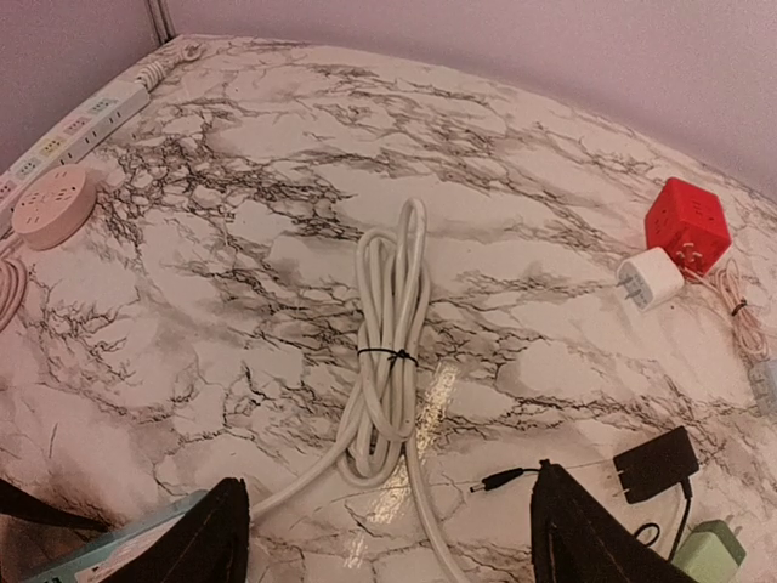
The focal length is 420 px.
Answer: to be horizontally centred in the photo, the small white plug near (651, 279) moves left.
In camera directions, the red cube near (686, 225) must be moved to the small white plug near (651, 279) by 38 mm to the left, 44 mm down and 5 mm forward.
